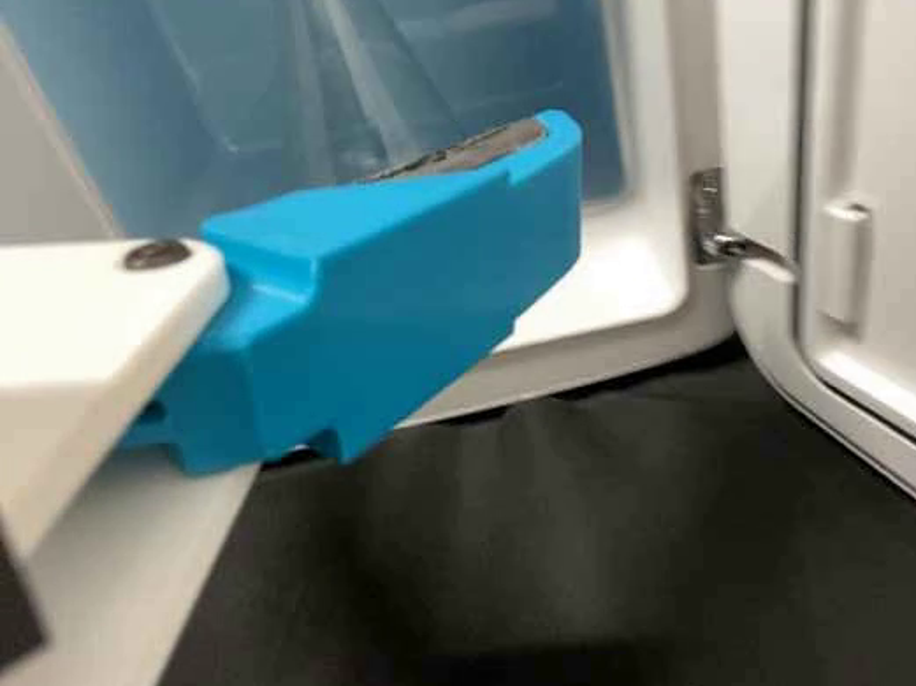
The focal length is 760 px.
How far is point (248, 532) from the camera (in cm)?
25.8
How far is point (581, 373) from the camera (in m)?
0.274
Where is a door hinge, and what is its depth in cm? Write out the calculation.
Location: (716, 243)
Edge pixels: (712, 168), (728, 261)
Size in the image = √((728 - 712)² + (261 - 168)²) = 94 px
True size ≈ 3.0 cm
Depth = focal length × true size / size in the image = 760 × 3.0 / 94 = 24.3 cm
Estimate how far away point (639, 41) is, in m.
0.244
